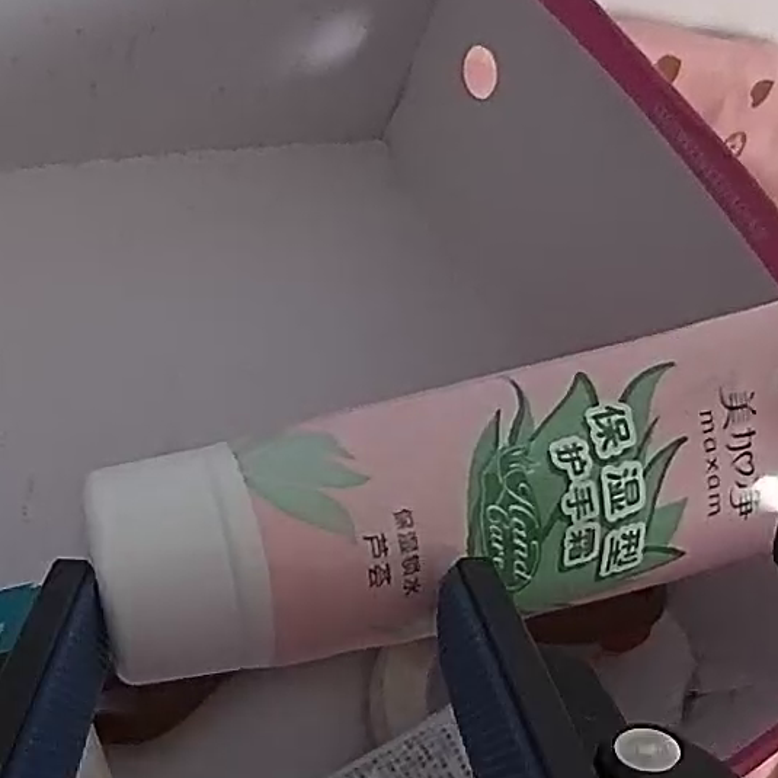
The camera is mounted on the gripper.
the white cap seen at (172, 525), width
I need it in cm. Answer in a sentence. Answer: My estimate is 2.2 cm.
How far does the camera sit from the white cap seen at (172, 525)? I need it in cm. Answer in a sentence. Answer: The white cap seen at (172, 525) sits about 11.5 cm away.
